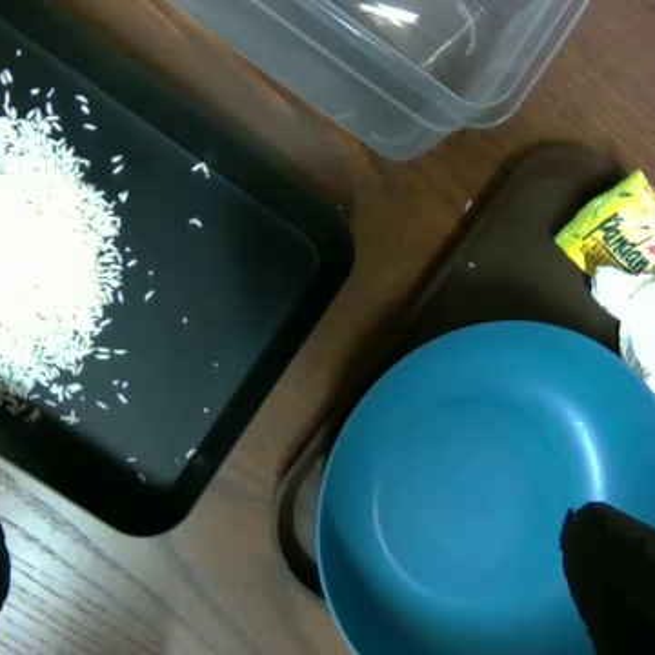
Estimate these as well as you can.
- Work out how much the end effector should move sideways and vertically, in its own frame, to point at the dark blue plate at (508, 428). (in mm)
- Right: 132 millimeters and down: 128 millimeters
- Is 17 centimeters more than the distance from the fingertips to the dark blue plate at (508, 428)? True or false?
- False
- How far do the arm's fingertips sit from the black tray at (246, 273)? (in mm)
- 239 millimeters
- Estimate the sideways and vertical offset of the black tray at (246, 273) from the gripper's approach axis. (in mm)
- Left: 18 millimeters and down: 43 millimeters
